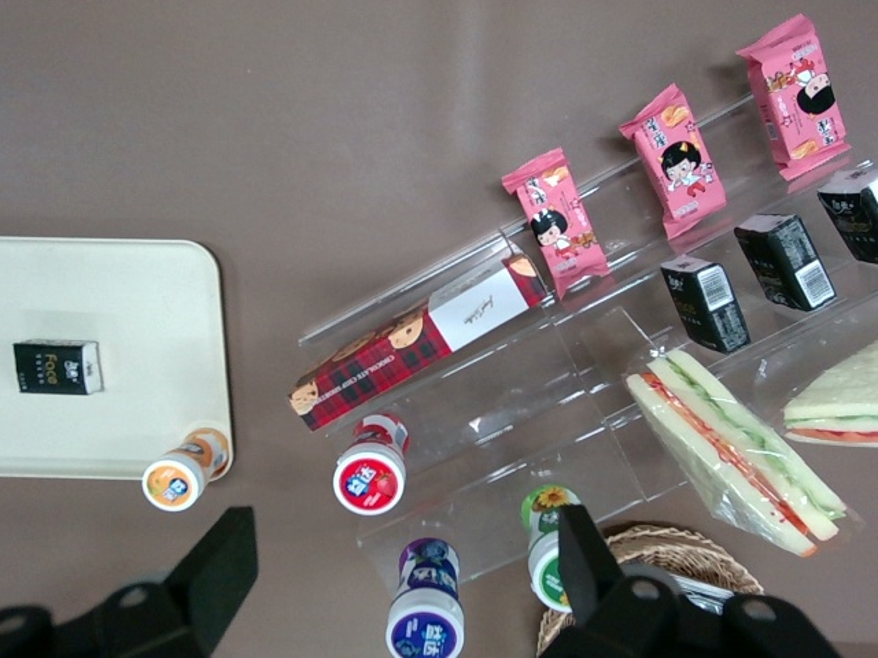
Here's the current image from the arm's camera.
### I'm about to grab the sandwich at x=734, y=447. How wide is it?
roughly 0.067 metres

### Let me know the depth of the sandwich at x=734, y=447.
roughly 0.351 metres

